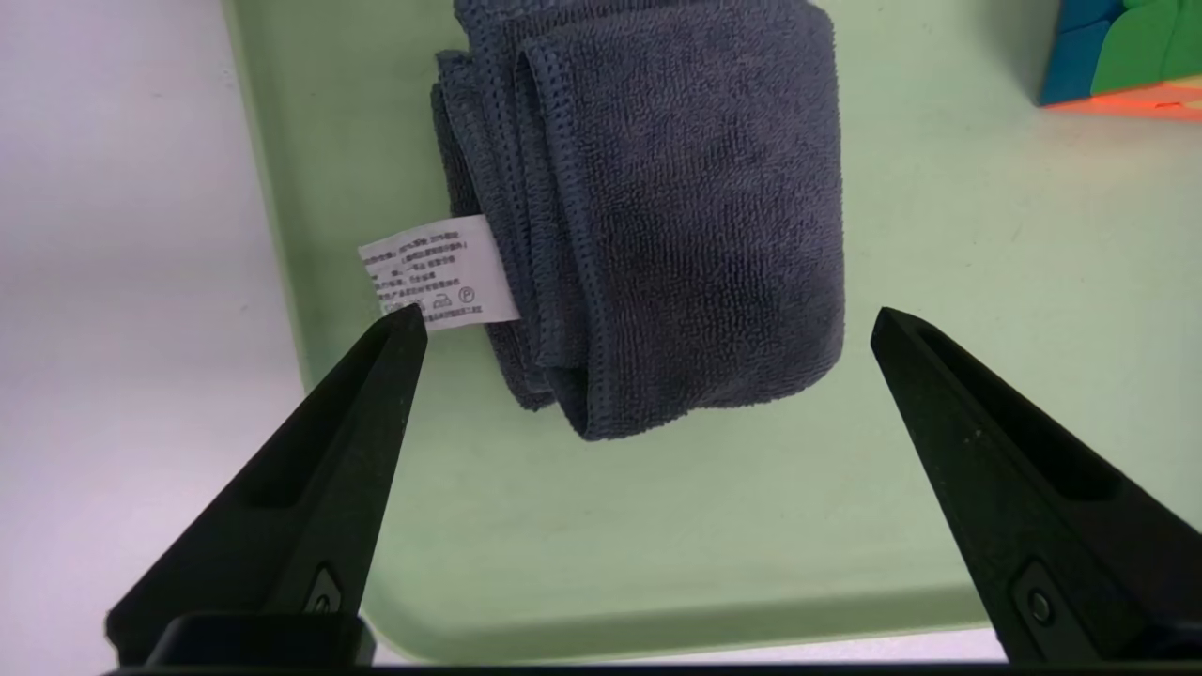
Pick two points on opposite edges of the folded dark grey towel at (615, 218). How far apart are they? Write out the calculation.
Real span ≈ 8.0 cm
Edges: (487, 221), (841, 213)
Span in the image = sqrt((841 - 487)^2 + (221 - 213)^2) = 354 px
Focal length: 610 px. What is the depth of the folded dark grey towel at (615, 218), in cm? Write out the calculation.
Depth = focal length * real span / span in the image = 610 * 8.0 / 354 = 13.8 cm
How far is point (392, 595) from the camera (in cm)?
19.7
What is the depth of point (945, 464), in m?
0.098
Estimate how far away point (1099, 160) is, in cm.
16.9
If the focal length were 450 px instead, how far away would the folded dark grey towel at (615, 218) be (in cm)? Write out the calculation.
Depth = focal length * real span / span in the image = 450 * 8.0 / 354 = 10.2 cm
